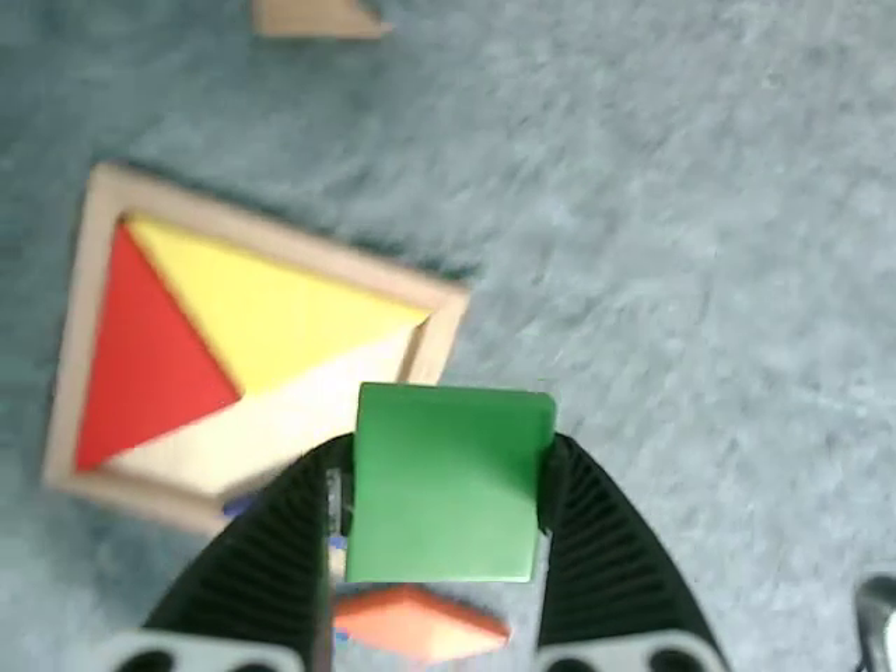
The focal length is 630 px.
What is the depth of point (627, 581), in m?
0.087
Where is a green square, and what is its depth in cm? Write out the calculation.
Position in the image: (445, 455)
Edge pixels: (445, 580), (457, 387)
Size in the image = sqrt((457 - 445)**2 + (580 - 387)**2) = 193 px
True size ~ 3.7 cm
Distance = focal length * true size / size in the image = 630 * 3.7 / 193 = 12.1 cm
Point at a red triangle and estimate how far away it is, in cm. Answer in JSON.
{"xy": [157, 378], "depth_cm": 21.5}
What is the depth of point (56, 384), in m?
0.224
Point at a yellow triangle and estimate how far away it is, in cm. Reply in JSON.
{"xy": [272, 321], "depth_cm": 20.8}
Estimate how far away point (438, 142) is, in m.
0.197
